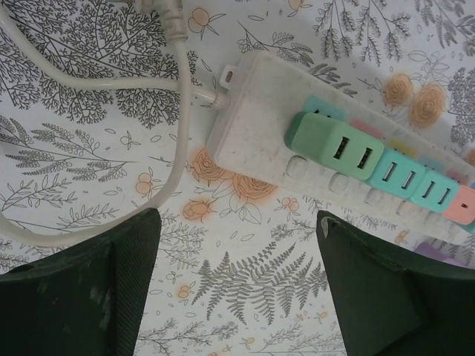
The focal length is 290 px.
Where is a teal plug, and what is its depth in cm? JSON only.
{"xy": [327, 141], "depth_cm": 15.6}
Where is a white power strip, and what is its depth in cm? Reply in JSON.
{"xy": [269, 89], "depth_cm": 18.2}
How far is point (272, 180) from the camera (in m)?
0.208
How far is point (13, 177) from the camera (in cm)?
18.3
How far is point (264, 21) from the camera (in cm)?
19.5
